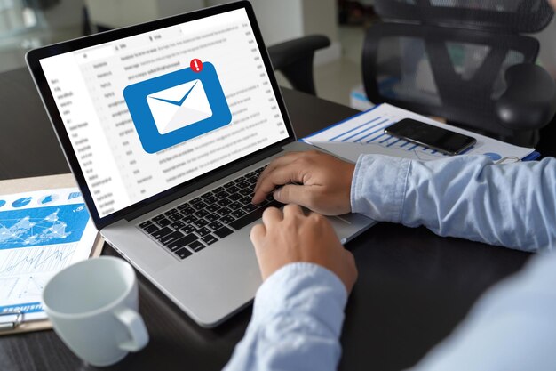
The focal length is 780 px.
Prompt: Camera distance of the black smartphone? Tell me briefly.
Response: Roughly 111.5 centimetres.

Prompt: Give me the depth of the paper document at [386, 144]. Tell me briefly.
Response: It's roughly 111.4 centimetres from the lens.

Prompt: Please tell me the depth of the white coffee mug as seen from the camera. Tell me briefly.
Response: Close to 76.7 centimetres.

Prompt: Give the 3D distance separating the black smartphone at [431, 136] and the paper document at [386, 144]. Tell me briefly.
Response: About 6.5 centimetres.

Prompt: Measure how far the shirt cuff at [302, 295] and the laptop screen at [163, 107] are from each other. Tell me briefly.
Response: Close to 34.6 centimetres.

